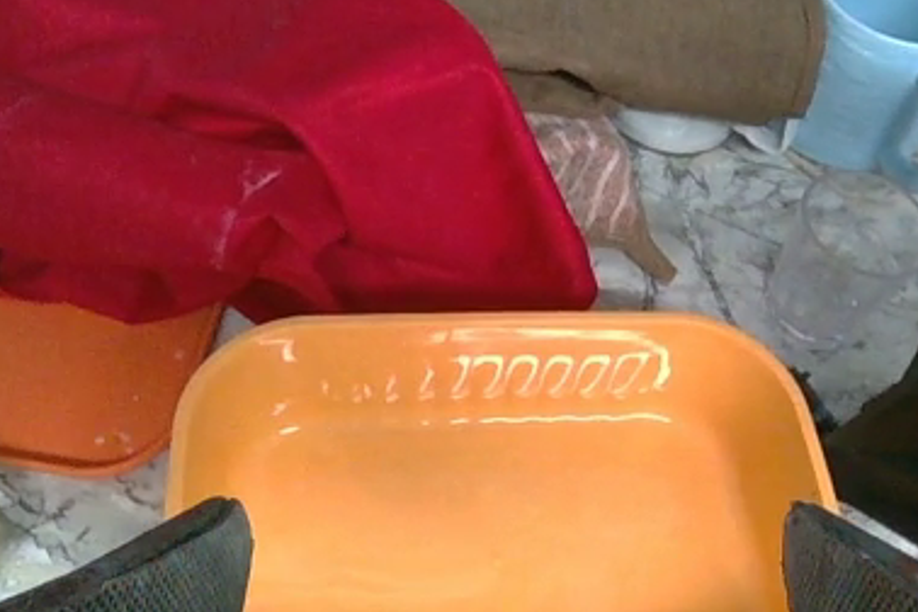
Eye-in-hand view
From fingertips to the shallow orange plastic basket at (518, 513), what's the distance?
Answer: around 260 mm
